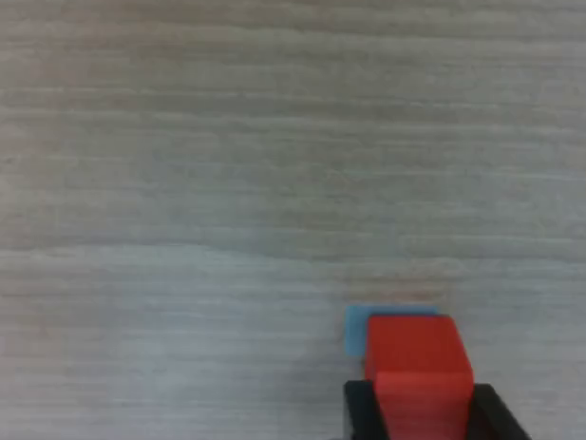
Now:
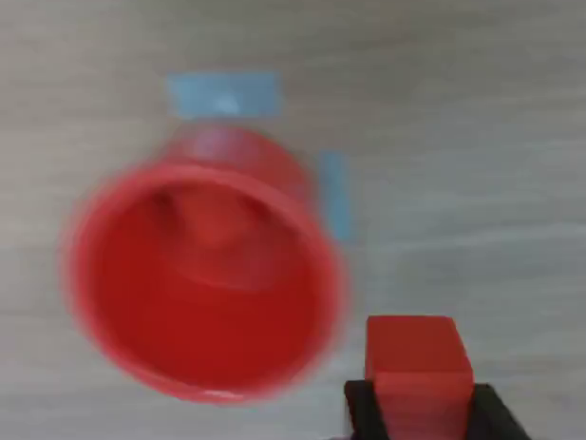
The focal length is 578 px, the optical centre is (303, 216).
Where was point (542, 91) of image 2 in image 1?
[122, 19]
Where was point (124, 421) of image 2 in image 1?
out of view
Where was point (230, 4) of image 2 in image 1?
out of view
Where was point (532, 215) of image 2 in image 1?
[143, 230]
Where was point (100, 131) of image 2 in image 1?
out of view
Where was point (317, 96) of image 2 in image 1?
out of view
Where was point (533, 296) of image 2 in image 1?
[166, 357]
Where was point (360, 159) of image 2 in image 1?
out of view
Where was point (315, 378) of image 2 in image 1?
out of view
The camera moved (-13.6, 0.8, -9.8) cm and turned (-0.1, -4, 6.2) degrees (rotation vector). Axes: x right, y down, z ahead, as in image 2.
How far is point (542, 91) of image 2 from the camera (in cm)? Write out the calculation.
In image 1: (122, 19)
Lens distortion: small
Corrected for the turn = (122, 19) rotated by (0.1, 4, -6.2) degrees = (146, 40)
Disparity in x = 146 - 542 = -396 px
Pixels from centre = 146 - 303 = -157 px
Depth = (focal length * move right - pixels from centre * move ahead) / disparity = (578 * (-13.6) - (-157) * (-9.8)) / (-396) = (-7860.8 - 1538.6) / (-396) = -9399.4 / (-396) = 23.7 cm
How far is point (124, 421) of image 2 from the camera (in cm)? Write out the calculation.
In image 1: out of view, so can't triangulate
Depth by eye ≈ 32.6 cm
